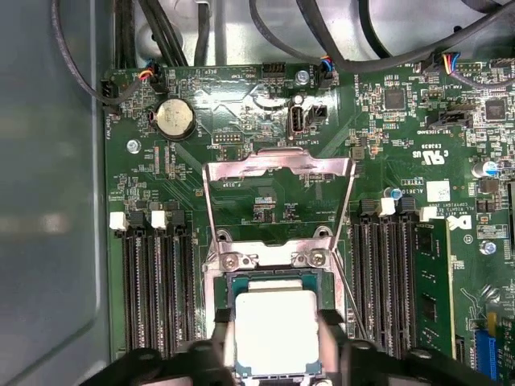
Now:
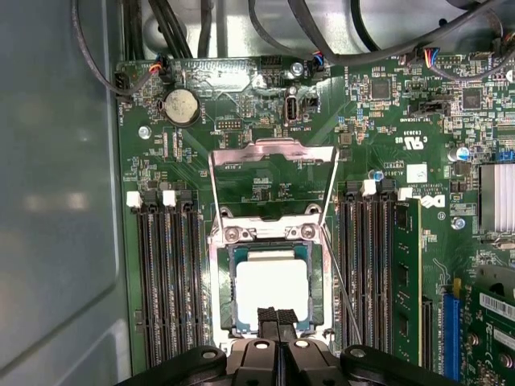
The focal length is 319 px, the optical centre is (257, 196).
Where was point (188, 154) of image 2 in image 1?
[182, 171]
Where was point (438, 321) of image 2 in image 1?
[471, 362]
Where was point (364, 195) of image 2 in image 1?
[381, 215]
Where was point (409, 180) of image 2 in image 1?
[429, 199]
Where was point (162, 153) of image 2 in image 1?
[152, 170]
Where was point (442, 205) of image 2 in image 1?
[469, 227]
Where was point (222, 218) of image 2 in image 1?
[219, 242]
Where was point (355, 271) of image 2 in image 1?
[372, 303]
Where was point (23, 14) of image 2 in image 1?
out of view
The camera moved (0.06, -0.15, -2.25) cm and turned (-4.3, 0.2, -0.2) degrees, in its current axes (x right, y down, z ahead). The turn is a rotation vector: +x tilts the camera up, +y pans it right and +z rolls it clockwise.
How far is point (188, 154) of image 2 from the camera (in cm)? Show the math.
In image 1: (182, 171)
Lens distortion: small
Corrected for the turn = (182, 171) rotated by (4.3, -0.2, 0.2) degrees = (180, 146)
Parallax in x = 180 - 188 = -8 px, too small to triangulate
Depth: about 19.6 cm
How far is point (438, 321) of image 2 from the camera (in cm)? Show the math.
In image 1: (471, 362)
Lens distortion: small
Corrected for the turn = (471, 362) rotated by (4.3, -0.2, 0.2) degrees = (461, 333)
Parallax in x = 461 - 438 = 23 px
Pixels from centre = 461 - 257 = 204 px
Depth = (focal length * move right - pixels from centre * move ahead) / parallax = (319 * 0.06 - 204 * (-2.25)) / 23 = (19.14 - (-459)) / 23 = 478.14 / 23 = 20.8 cm
